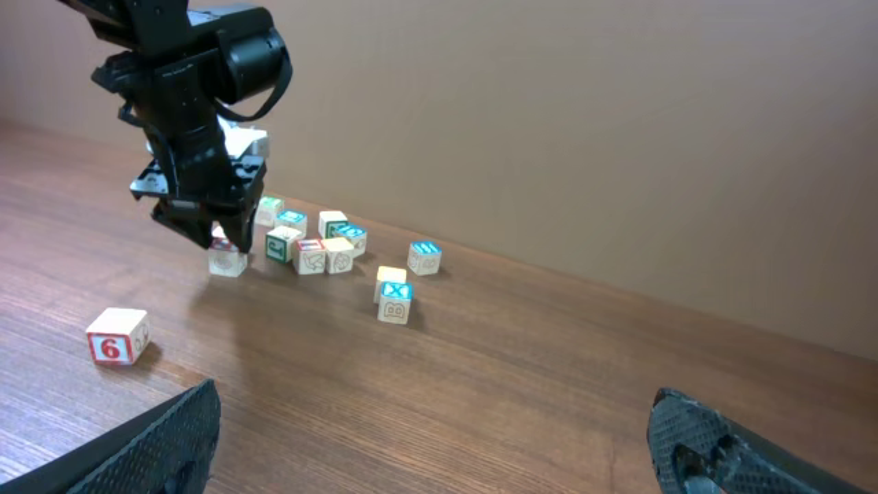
If this photo were placed immediately to the right of another photo, would the white digit cube @ (227, 261) be closer to the join than to this photo's outer edge? Answer in JSON. -> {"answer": "yes"}
Along the image's horizontal, which way should someone push the white digit cube @ (227, 261) to move it toward the cream cube @ (388, 273), right or left? Answer in JSON. -> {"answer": "right"}
